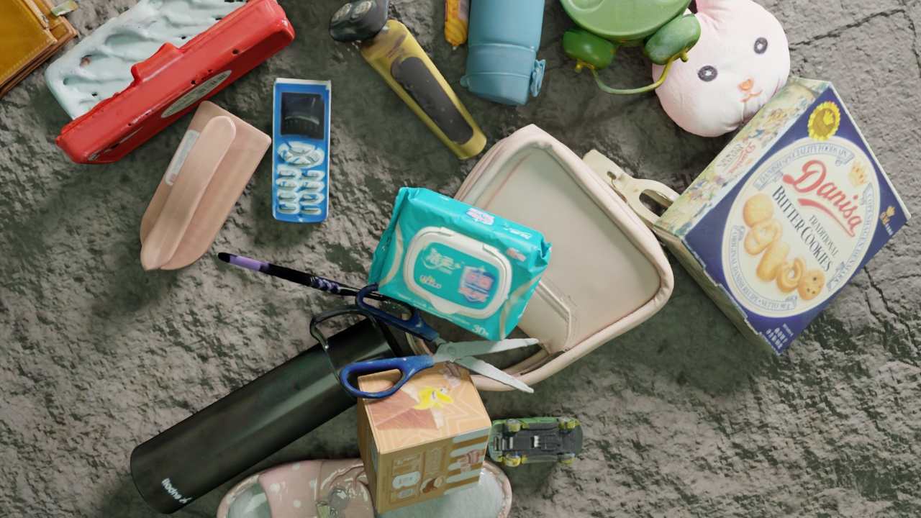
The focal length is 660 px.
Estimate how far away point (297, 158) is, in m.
0.57
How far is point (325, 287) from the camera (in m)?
0.58
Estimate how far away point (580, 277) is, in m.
0.54
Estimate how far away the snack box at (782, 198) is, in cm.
59.1
